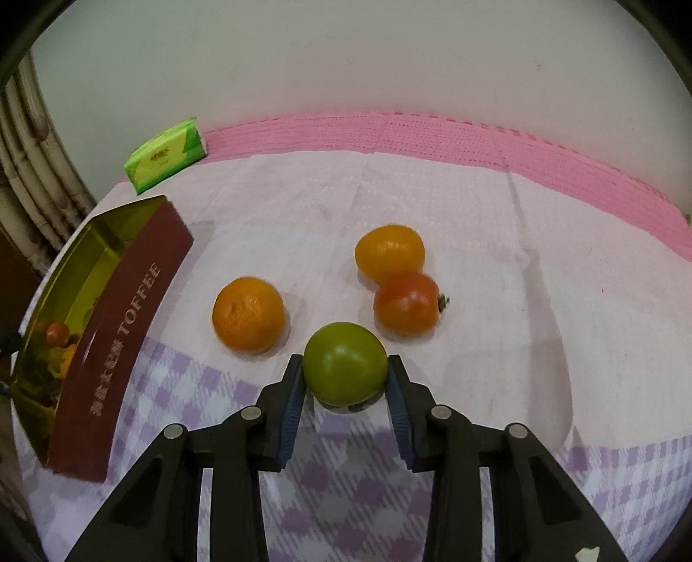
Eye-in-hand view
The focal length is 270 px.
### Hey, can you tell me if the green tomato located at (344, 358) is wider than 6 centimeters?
Nope.

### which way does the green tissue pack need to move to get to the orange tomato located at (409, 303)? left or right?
right

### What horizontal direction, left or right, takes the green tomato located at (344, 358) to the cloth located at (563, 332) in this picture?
right

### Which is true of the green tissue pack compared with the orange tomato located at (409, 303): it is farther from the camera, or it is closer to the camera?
farther

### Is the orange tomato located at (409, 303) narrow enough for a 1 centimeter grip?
Nope.

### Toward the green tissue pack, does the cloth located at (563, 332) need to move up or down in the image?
up

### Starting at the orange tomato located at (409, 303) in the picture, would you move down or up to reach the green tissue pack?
up

